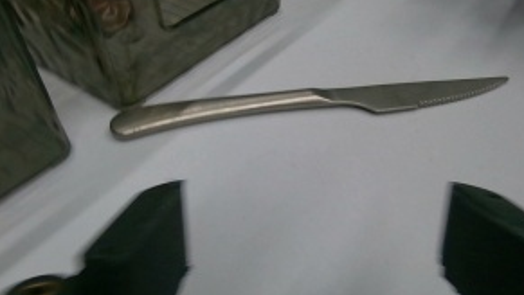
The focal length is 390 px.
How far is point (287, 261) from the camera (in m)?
0.15
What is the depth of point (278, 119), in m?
0.21
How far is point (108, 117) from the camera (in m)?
0.20
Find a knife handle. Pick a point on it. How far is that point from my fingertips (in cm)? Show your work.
Where the fingertips would meet: at (314, 207), depth ≈ 11.4 cm
Knife handle: at (152, 119), depth ≈ 19.8 cm
Ahead = object depth − fingertip depth = 19.8 − 11.4 = 8.4 cm
Right of the fingertips ≈ -7.5 cm
Down from the fingertips ≈ -3.9 cm
Distance = √(ahead² + right² + down²) = √(8.4² + (-7.5)² + (-3.9)²) = 11.9 cm
